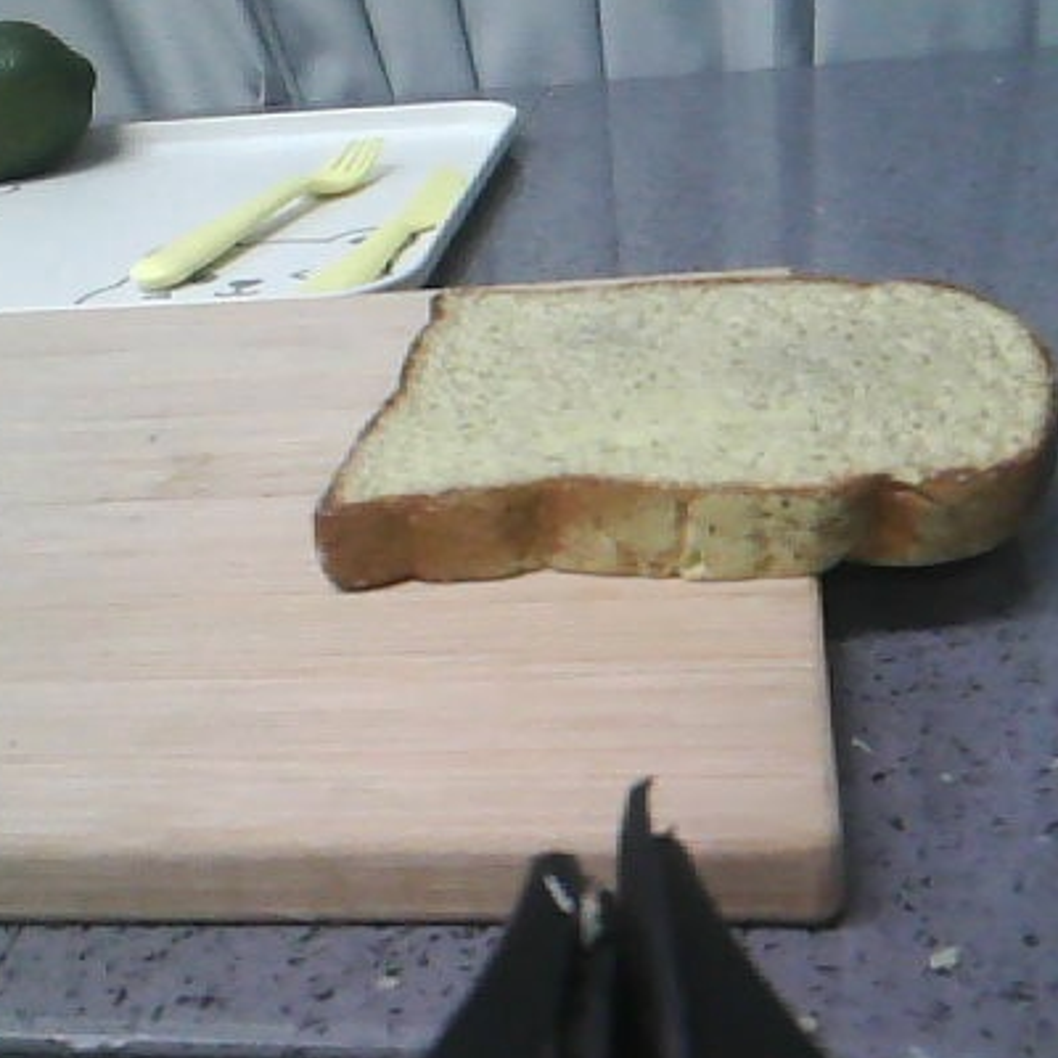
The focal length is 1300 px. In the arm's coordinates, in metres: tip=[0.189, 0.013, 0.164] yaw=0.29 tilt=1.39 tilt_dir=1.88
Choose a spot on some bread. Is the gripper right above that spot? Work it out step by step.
Bread: at (715, 424)
Going straight down, the gripper lands: below the picture
Error right in the picture ≈ 0.020 m
Error up in the picture ≈ 0.155 m
Picture right, in the arm's axes = (cos(yaw), sin(yaw)) = (cos(0.29), sin(0.29)) = (0.958, 0.286)
Picture up, in the arm's axes = (-sin(yaw), cos(yaw)) = (-0.286, 0.958)
Move = error right × picture right + error up × picture up = 0.020 × (0.958, 0.286) + 0.155 × (-0.286, 0.958) = (-0.025, 0.154) m
New position = tip + move = (0.189, 0.013) + (-0.025, 0.154) = (0.164, 0.167) m
Distance to move = √((-0.025)² + 0.154²) = 0.156 m
Lined up (within 0.02 m)? 0.156 ≥ 0.02, so no
